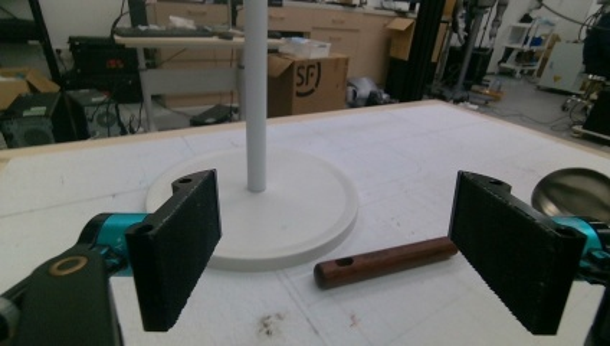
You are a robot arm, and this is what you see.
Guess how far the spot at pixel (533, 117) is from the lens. 3.12 metres
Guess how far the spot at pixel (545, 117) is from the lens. 3.15 metres
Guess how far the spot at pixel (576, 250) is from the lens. 0.06 metres
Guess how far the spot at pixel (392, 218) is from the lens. 0.32 metres
